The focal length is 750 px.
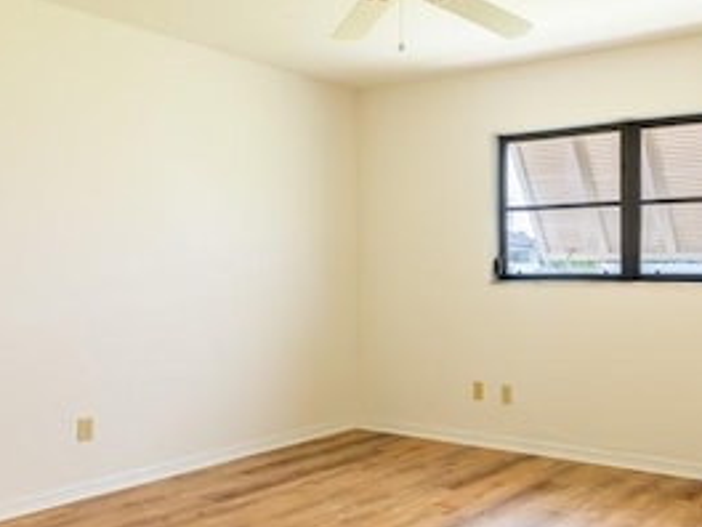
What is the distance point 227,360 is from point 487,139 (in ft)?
6.94

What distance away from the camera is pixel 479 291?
15.9 feet

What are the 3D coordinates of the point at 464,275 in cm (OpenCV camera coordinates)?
(77, 8, 495)

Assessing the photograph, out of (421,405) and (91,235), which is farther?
(421,405)

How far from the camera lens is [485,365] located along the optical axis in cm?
481

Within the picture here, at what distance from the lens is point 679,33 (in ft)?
12.4

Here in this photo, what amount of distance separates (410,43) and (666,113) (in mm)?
1498

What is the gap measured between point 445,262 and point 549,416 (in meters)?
1.25

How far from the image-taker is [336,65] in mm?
4904

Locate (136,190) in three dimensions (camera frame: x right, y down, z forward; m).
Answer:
(-1.09, -0.39, 4.42)

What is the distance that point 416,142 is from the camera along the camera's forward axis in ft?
17.1

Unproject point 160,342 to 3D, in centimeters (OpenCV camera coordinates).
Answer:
(-99, 43, 450)

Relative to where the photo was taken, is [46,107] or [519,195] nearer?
[46,107]

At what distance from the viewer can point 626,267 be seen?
4.18m

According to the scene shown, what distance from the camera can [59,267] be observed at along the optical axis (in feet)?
13.6

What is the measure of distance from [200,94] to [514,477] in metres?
2.84

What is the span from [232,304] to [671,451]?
2.74 metres

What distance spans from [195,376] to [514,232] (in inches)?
83.2

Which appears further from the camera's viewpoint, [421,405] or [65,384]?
[421,405]

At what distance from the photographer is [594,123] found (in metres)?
4.28

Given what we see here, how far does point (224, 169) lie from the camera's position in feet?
15.8
